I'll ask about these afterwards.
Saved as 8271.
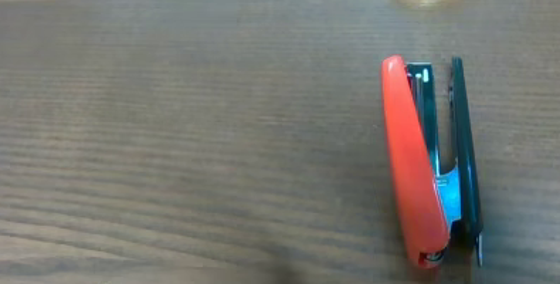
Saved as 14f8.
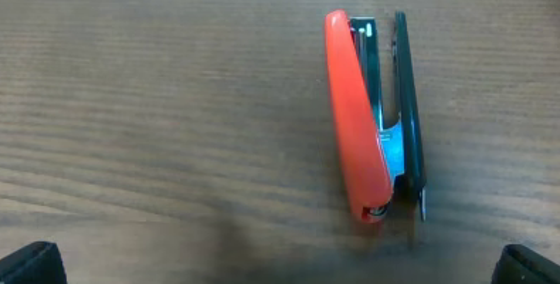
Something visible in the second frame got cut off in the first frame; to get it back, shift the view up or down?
Down
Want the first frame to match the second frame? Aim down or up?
Down
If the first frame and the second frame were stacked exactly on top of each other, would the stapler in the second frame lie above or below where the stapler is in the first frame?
Above
